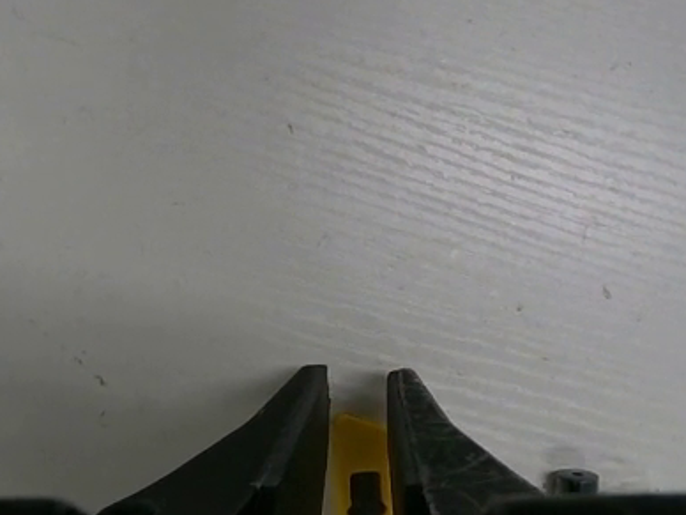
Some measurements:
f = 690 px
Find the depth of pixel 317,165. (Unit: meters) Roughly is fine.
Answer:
0.15 meters
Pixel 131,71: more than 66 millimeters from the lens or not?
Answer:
yes
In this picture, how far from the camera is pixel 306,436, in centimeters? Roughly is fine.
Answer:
11 centimeters
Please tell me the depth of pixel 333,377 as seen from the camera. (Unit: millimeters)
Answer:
151 millimeters
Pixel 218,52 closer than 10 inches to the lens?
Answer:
yes
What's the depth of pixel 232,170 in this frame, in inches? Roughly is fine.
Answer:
6 inches
